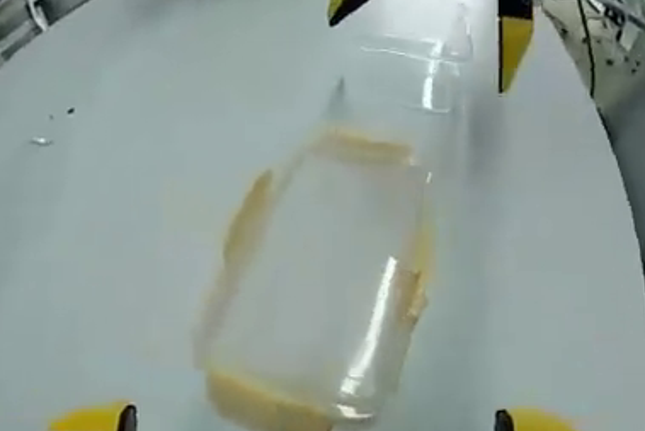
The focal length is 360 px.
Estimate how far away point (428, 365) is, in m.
0.172
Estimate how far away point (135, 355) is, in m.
0.182
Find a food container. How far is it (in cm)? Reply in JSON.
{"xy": [317, 298], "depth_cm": 19.6}
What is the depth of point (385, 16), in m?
0.409
